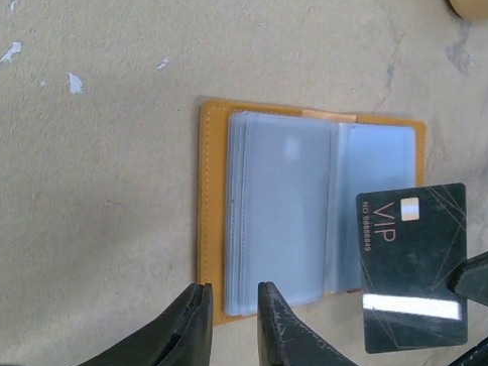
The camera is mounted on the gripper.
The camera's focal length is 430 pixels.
Along the viewing direction, how far away is the dark grey rectangular VIP card seen at 411,220?
Answer:
About 8.5 inches.
Along the viewing direction, how far away is the orange-tan fold-over card holder seen at 219,109?
Answer:
About 7.5 inches.
Looking at this picture, how long is the dark grey rectangular VIP card seen at 411,220?
Answer:
Roughly 3.2 inches.
I need the width of the dark grey rectangular VIP card seen at 411,220.
Answer:
I'd say 1.9 inches.
